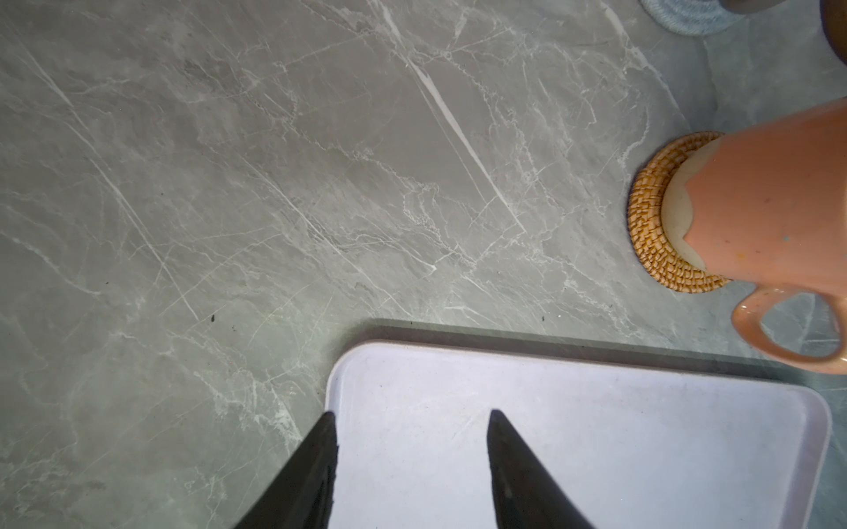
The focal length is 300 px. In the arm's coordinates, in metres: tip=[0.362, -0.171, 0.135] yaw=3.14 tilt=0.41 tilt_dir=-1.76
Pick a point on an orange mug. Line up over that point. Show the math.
Orange mug: at (754, 203)
Going straight down, the gripper lands at: (401, 322)
Error right in the picture ~ 0.172 m
Error up in the picture ~ 0.072 m
Picture right, in the arm's axes = (cos(yaw), sin(yaw)) = (cos(3.14), sin(3.14)) = (-1.000, 0.002)
Picture up, in the arm's axes = (-sin(yaw), cos(yaw)) = (-0.002, -1.000)
Move = error right * picture right + error up * picture up = 0.172 * (-1.000, 0.002) + 0.072 * (-0.002, -1.000) = (-0.172, -0.072) m
Target = tip + move = (0.362, -0.171) + (-0.172, -0.072) = (0.190, -0.243) m
Distance to move = sqrt((-0.172)**2 + (-0.072)**2) = 0.186 m
Lined up to begin with (within 0.02 m)? 0.186 >= 0.02, so no
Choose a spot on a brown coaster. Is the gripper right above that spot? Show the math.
Brown coaster: at (668, 269)
Going straight down, the gripper lands at: (401, 322)
Error right in the picture ~ 0.194 m
Error up in the picture ~ 0.035 m
Picture right, in the arm's axes = (cos(yaw), sin(yaw)) = (cos(3.14), sin(3.14)) = (-1.000, 0.002)
Picture up, in the arm's axes = (-sin(yaw), cos(yaw)) = (-0.002, -1.000)
Move = error right * picture right + error up * picture up = 0.194 * (-1.000, 0.002) + 0.035 * (-0.002, -1.000) = (-0.194, -0.035) m
Target = tip + move = (0.362, -0.171) + (-0.194, -0.035) = (0.168, -0.206) m
Distance to move = sqrt((-0.194)**2 + (-0.035)**2) = 0.197 m
Lined up (within 0.02 m)? 0.197 >= 0.02, so no
